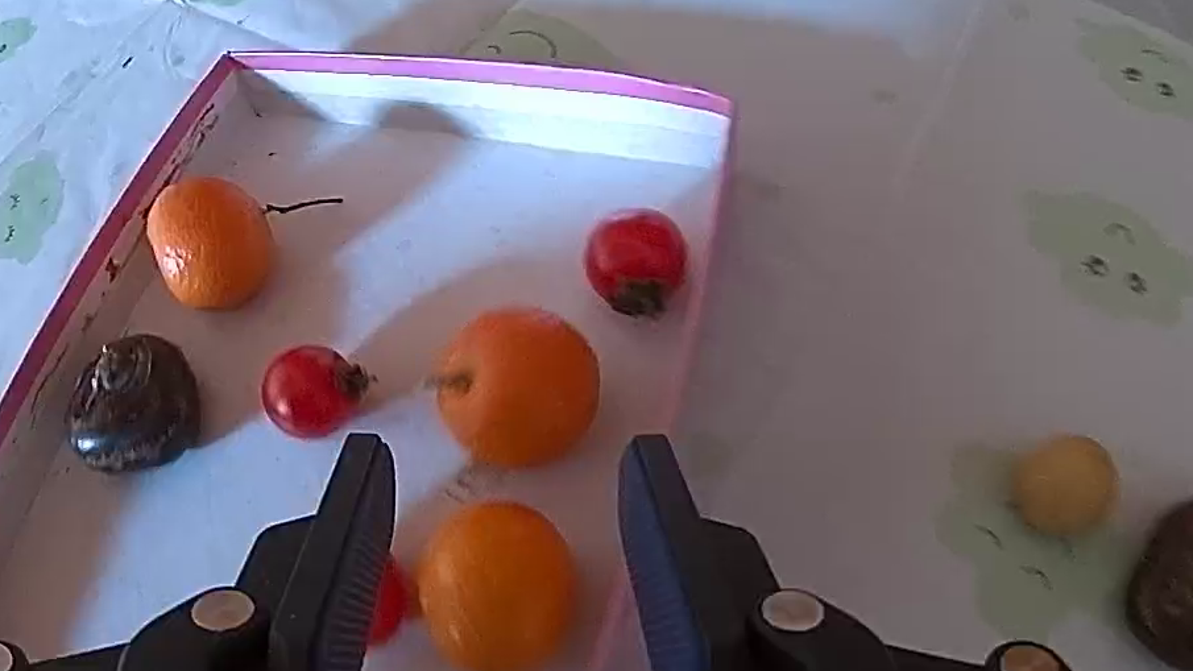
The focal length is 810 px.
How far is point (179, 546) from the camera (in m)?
0.206
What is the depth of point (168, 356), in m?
0.220
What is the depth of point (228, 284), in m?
0.232
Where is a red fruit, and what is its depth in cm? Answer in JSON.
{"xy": [634, 251], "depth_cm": 20.8}
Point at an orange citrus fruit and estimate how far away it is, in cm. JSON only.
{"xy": [208, 239], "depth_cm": 22.6}
